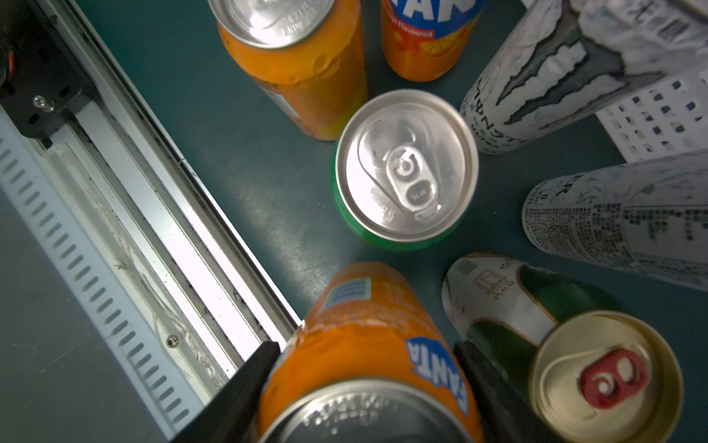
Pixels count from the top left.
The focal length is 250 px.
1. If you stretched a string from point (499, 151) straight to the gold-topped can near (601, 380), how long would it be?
Around 14.5cm.
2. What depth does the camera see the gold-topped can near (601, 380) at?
Estimated at 9.2cm.
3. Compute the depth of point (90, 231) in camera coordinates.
Roughly 21.8cm.
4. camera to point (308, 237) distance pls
Around 21.5cm.
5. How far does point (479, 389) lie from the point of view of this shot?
Roughly 6.6cm.
